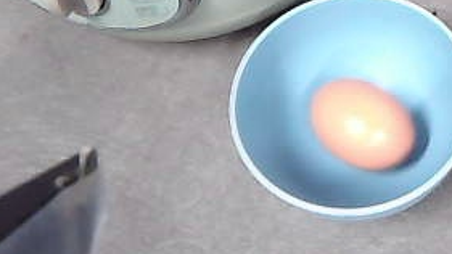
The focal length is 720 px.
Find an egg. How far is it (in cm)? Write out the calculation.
Position in the image: (361, 122)
Endpoints: (316, 94), (408, 155)
Size in pixels = sqrt((408 - 316)^2 + (155 - 94)^2) = 110 px
Actual size: about 5.7 cm
Depth = focal length * actual size / size in pixels = 720 * 5.7 / 110 = 37.3 cm
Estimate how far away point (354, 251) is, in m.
0.366
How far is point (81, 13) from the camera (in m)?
0.383
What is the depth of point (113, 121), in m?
0.429
